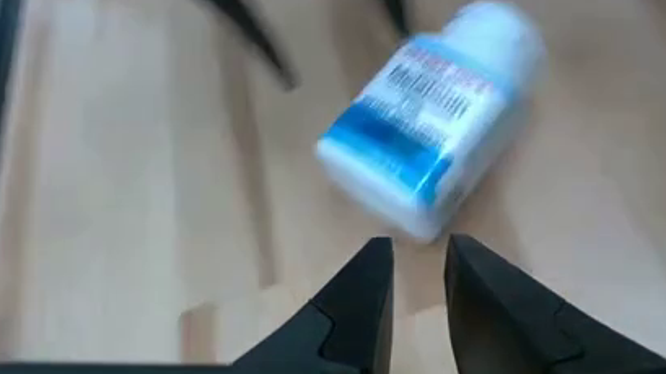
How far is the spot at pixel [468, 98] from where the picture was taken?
Roughly 175mm
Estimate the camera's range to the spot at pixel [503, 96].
Roughly 174mm
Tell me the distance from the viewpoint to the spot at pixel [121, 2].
Roughly 323mm
